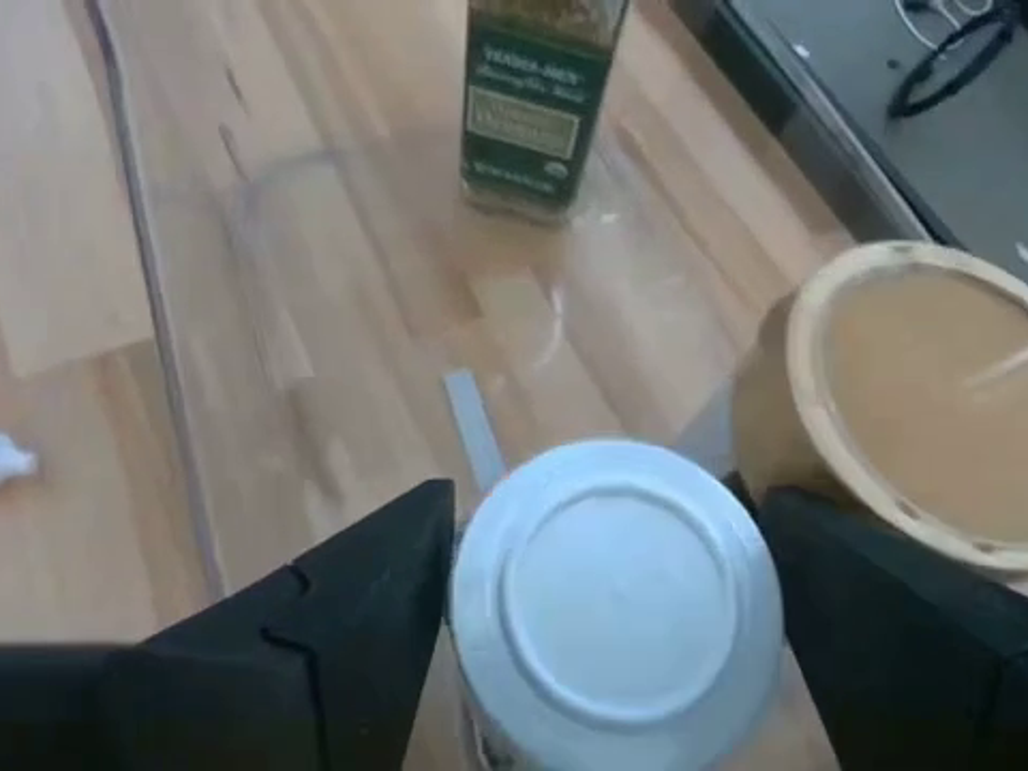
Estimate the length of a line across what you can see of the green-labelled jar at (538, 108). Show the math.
Actual span ≈ 4.3 cm
Edge pixels: (464, 104), (599, 112)
Span in the image = √((599 − 464)² + (112 − 104)²) = 135 px
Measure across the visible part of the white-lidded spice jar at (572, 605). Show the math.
Actual span ≈ 4.4 cm
Edge pixels: (450, 605), (780, 605)
Span in the image = 780 − 450 = 330 px
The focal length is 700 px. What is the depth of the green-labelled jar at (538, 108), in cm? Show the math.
Distance = focal length × actual span / span in the image = 700 × 4.3 / 135 = 22.3 cm
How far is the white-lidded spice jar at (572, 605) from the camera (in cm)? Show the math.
Distance = focal length × actual span / span in the image = 700 × 4.4 / 330 = 9.3 cm
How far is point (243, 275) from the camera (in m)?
0.228
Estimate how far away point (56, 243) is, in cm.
22.3
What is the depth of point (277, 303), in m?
0.226
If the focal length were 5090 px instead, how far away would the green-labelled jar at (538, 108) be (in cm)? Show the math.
Distance = focal length × actual span / span in the image = 5090 × 4.3 / 135 = 162.1 cm
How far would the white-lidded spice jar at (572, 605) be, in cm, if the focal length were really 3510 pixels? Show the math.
Distance = focal length × actual span / span in the image = 3510 × 4.4 / 330 = 46.8 cm
